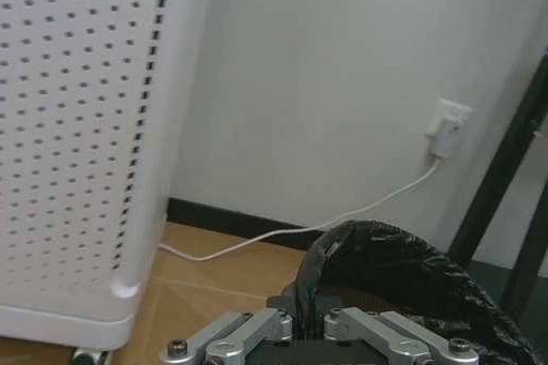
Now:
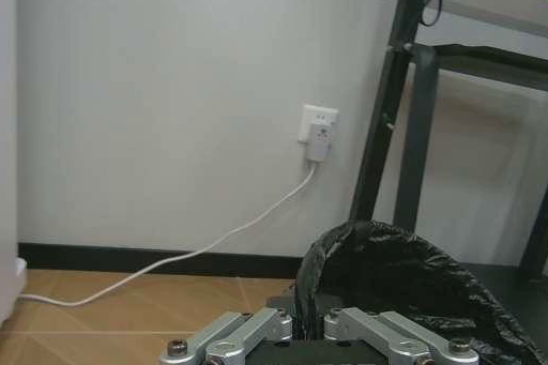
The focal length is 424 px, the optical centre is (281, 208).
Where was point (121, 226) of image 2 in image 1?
[242, 192]
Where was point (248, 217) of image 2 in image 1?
[361, 202]
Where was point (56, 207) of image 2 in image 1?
[187, 164]
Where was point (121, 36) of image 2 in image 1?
[279, 8]
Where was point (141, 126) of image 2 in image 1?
[280, 99]
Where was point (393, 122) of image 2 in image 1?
[538, 130]
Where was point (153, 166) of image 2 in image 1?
[283, 139]
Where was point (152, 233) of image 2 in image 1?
[268, 203]
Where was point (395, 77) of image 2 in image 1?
out of view
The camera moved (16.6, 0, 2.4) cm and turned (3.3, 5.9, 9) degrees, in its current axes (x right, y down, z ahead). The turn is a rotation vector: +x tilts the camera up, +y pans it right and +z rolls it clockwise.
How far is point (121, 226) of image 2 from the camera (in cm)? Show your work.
Match in image 1: (242, 192)
Lens distortion: small
Without the rotation = (242, 192) rotated by (-3.3, -5.9, -9) degrees = (197, 226)
Shift in x = 197 − 121 = 76 px
Pixels from centre = 197 − 281 = -84 px
Depth = (focal length × move right − pixels from centre × move ahead) ÷ shift = (424 × 16.6 − (-84) × 2.4) ÷ 76 = (7038.4 − (-201.6)) ÷ 76 = 7240 ÷ 76 = 95.3 cm
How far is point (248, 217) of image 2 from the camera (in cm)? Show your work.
Match in image 1: (361, 202)
Lens distortion: small
Without the rotation = (361, 202) rotated by (-3.3, -5.9, -9) degrees = (317, 217)
Shift in x = 317 − 248 = 69 px
Pixels from centre = 317 − 281 = 36 px
Depth = (focal length × move right − pixels from centre × move ahead) ÷ shift = (424 × 16.6 − 36 × 2.4) ÷ 69 = (7038.4 − 86.4) ÷ 69 = 6952 ÷ 69 = 100.8 cm
